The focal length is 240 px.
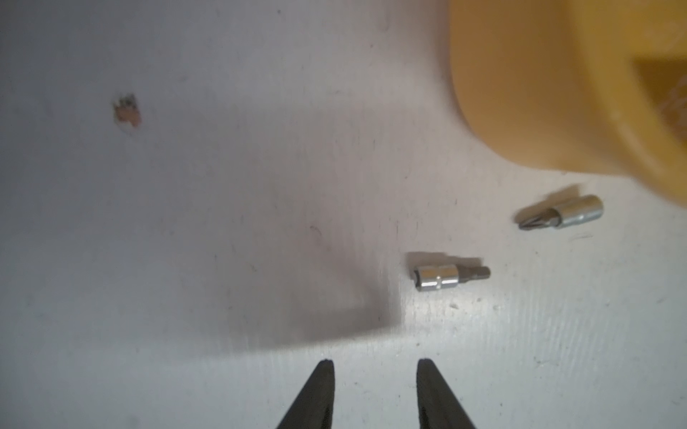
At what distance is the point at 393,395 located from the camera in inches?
4.72

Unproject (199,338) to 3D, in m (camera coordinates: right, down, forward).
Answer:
(-0.068, 0.047, 0.104)

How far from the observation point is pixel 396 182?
0.098 metres

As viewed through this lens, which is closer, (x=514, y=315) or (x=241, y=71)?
(x=241, y=71)

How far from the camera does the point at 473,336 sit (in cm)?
11.9

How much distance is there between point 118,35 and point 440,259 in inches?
5.53

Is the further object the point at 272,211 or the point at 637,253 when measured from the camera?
the point at 637,253

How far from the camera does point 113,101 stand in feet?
0.275

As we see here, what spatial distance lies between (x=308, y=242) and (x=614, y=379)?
0.184 m

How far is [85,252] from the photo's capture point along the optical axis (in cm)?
9.3

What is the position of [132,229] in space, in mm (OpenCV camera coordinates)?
(-86, 2, 93)

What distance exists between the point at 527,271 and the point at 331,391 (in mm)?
100

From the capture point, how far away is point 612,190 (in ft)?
0.357

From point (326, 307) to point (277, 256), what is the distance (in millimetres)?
30

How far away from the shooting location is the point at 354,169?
9.5 centimetres

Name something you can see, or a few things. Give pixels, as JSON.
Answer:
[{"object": "box wall", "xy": [520, 93]}]

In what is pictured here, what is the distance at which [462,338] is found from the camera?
0.118m
